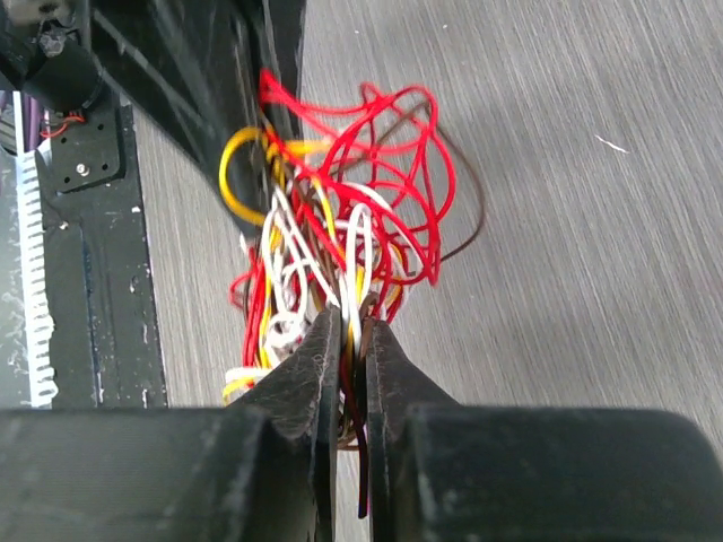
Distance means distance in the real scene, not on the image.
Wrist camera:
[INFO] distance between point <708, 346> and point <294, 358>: 316 mm.
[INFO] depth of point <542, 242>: 346 mm.
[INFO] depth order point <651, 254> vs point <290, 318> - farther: Point <651, 254>.
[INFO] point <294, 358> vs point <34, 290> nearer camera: Point <294, 358>.
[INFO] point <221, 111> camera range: 138 mm.
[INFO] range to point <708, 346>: 311 mm.
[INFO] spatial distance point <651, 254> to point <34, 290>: 501 mm.
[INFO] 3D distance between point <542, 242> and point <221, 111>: 268 mm.
